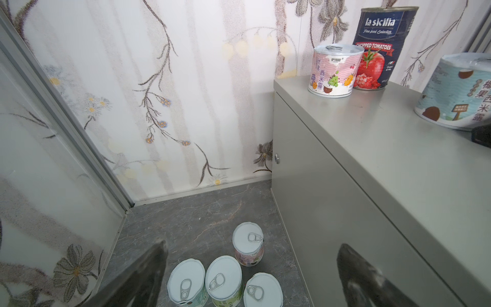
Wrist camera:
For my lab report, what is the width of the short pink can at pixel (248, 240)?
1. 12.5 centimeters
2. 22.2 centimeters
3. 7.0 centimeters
3. 7.0 centimeters
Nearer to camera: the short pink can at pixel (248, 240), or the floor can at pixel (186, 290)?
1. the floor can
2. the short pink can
1. the floor can
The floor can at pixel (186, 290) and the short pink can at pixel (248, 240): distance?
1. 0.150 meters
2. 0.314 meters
1. 0.150 meters
